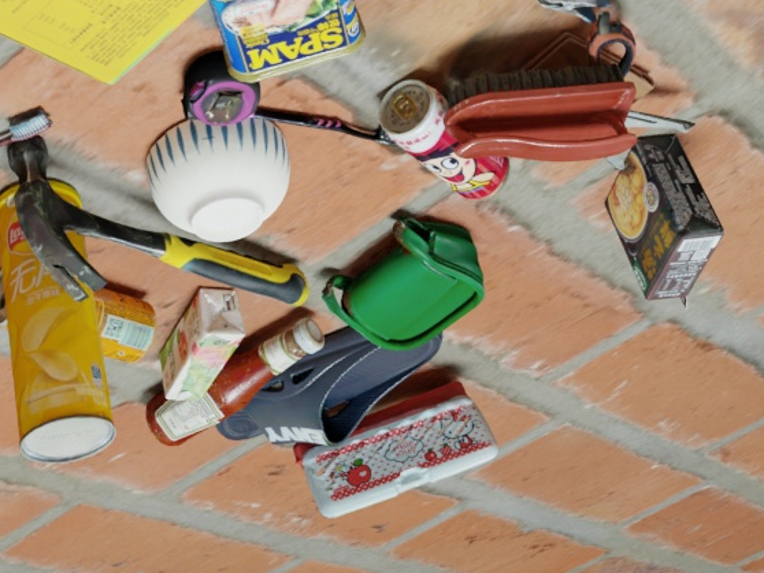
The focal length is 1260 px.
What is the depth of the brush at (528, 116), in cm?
96.7
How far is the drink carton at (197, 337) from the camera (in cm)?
119.7
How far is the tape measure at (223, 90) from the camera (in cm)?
93.8
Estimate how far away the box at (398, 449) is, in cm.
134.8
